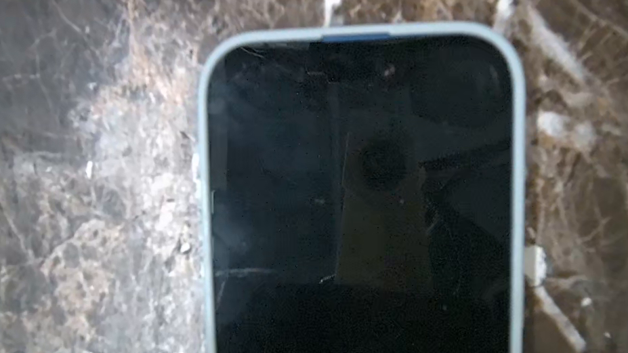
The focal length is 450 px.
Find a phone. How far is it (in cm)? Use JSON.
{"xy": [365, 131], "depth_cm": 10.5}
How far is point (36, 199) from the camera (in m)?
0.122
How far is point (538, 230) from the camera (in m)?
0.113
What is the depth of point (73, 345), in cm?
12.4
